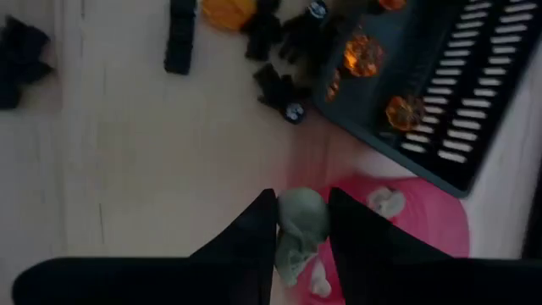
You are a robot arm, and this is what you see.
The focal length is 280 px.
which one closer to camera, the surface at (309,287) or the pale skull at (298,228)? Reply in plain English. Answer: Between the surface at (309,287) and the pale skull at (298,228), the lens is nearest to the pale skull at (298,228).
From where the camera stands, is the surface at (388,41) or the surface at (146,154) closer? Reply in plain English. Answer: Measured from the camera, the closer of the surface at (388,41) and the surface at (146,154) is the surface at (146,154).
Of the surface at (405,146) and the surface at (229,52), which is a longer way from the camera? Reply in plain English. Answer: Of the two, the surface at (405,146) and the surface at (229,52), the farther is the surface at (405,146).
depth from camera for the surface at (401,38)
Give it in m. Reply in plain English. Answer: The surface at (401,38) lies at roughly 0.179 m from the camera.
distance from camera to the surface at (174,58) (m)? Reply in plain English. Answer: The picture puts the surface at (174,58) at a depth of 0.123 m.
